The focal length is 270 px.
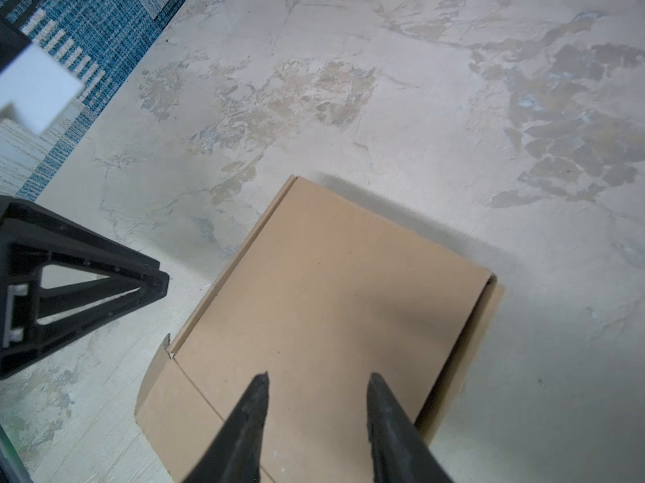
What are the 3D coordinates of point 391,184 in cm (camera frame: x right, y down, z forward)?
(6.1, -4.8, 24.4)

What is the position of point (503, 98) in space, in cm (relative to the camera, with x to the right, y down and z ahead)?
(16.0, -11.9, 24.3)

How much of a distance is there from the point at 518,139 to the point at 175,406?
0.318m

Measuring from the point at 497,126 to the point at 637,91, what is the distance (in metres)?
0.097

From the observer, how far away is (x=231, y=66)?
1.230ft

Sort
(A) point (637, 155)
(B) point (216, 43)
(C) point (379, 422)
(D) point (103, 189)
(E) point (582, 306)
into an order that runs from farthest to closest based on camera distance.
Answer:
(B) point (216, 43), (D) point (103, 189), (A) point (637, 155), (E) point (582, 306), (C) point (379, 422)

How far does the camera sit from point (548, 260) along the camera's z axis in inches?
7.54

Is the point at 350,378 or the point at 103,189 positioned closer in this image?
the point at 350,378

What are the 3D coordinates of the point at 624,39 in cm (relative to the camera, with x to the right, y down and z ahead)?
(25.3, -15.9, 23.2)

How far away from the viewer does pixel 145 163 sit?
353 millimetres

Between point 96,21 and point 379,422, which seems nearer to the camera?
point 379,422

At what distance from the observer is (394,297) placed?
162 millimetres

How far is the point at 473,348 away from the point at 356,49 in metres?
0.317

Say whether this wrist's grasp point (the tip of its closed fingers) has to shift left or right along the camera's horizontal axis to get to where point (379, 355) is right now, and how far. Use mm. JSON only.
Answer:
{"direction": "right", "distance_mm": 35}

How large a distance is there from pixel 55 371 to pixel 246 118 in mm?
327

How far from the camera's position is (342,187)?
0.257m

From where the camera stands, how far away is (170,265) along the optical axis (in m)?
0.282

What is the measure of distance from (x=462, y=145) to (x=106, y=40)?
24.37 inches

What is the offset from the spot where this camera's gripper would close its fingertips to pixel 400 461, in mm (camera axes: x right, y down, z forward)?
(20, -3, -33)

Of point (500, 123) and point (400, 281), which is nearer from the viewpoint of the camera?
point (400, 281)

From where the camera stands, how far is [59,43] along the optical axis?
0.424 m

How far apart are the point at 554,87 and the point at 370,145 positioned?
15.8 cm

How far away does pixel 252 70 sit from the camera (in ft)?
1.174

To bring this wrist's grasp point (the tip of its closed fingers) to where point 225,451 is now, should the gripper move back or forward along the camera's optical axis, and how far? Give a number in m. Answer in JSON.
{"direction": "back", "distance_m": 0.032}

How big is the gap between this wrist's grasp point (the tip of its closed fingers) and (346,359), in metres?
0.066

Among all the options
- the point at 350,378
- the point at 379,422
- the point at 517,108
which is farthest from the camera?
the point at 517,108

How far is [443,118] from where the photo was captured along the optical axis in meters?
0.253
